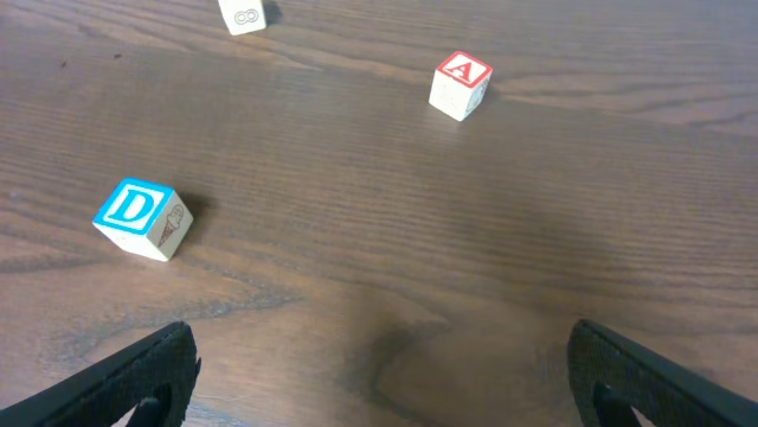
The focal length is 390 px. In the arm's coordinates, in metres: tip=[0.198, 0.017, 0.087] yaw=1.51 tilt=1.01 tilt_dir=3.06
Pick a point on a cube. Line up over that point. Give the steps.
Cube: pixel (143, 218)
Going straight down, the gripper lands at: (367, 405)
Offset right in the image ≈ -0.114 m
Offset up in the image ≈ 0.078 m
Image right, in the arm's axes = (cos(yaw), sin(yaw)) = (cos(1.51), sin(1.51)) = (0.061, 0.998)
Image up, in the arm's axes = (-sin(yaw), cos(yaw)) = (-0.998, 0.061)
Move = offset right · image right + offset up · image up = -0.114 · (0.061, 0.998) + 0.078 · (-0.998, 0.061) = (-0.085, -0.109) m
Goal = tip + move = (0.198, 0.017) + (-0.085, -0.109) = (0.113, -0.092) m
Distance to move = √((-0.085)² + (-0.109)²) = 0.138 m
Lined up before the move (within 0.02 m)? 0.138 ≥ 0.02, so no
